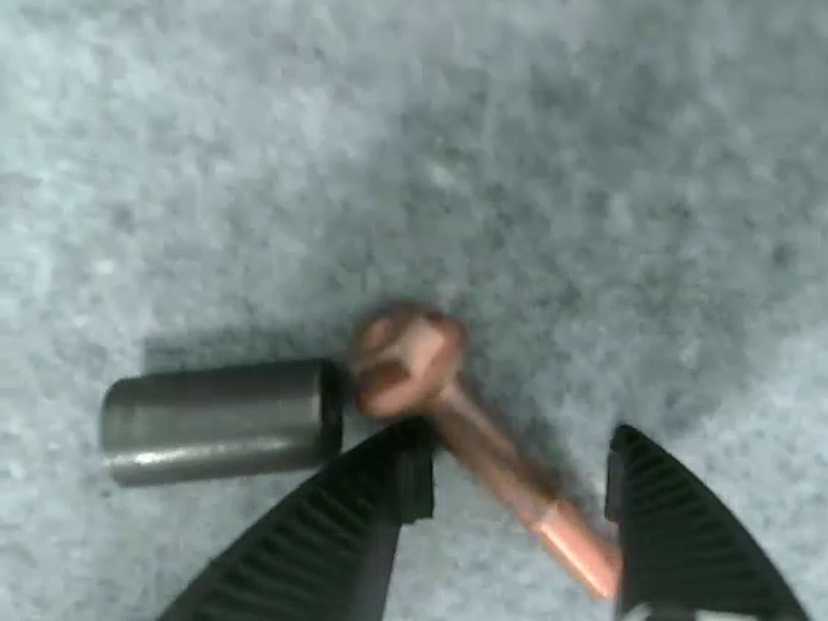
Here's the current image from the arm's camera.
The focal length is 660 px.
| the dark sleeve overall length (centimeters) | 4 |
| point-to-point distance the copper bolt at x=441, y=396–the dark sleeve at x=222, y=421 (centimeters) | 4 |
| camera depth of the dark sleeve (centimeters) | 11 |
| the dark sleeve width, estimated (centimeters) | 2 |
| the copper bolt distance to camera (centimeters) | 11 |
